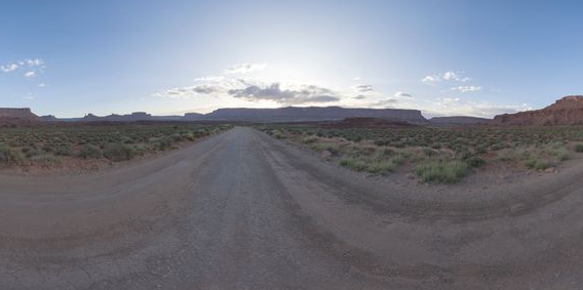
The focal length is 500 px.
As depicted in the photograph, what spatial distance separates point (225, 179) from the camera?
16.4 meters

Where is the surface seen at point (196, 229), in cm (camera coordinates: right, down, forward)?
(-174, 153, 920)

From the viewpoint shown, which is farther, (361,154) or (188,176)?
(361,154)

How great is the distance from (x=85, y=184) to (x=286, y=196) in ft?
20.9

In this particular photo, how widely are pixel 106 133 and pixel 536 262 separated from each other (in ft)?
221

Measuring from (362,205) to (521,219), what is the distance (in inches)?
131

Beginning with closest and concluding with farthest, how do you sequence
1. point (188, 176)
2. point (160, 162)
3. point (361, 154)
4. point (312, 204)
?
point (312, 204)
point (188, 176)
point (160, 162)
point (361, 154)

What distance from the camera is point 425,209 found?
454 inches

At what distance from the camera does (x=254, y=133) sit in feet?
222

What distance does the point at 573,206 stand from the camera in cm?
1164

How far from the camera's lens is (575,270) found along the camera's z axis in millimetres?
7100

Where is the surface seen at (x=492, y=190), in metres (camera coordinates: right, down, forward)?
(5.59, 1.25, 14.46)

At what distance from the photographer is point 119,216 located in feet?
33.2

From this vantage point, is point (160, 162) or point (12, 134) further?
point (12, 134)

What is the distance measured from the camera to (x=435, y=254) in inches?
310

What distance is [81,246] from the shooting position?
7912 mm

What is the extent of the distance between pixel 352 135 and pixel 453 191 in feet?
163

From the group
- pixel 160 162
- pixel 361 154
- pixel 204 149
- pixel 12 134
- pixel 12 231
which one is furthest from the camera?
pixel 12 134

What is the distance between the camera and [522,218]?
34.1 ft

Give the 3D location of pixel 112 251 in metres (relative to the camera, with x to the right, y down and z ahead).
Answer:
(-2.73, 1.63, 7.64)

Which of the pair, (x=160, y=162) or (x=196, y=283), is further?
(x=160, y=162)

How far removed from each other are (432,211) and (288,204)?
3196mm

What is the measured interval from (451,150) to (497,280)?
2717 cm
